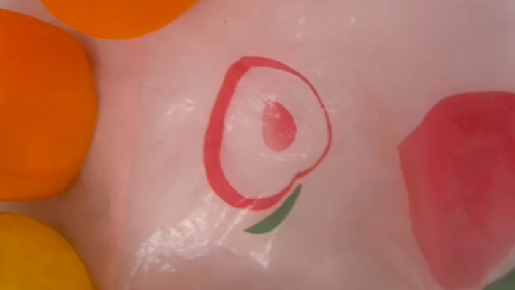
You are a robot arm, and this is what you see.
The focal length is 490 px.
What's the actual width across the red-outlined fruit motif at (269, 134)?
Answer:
Roughly 0.040 m
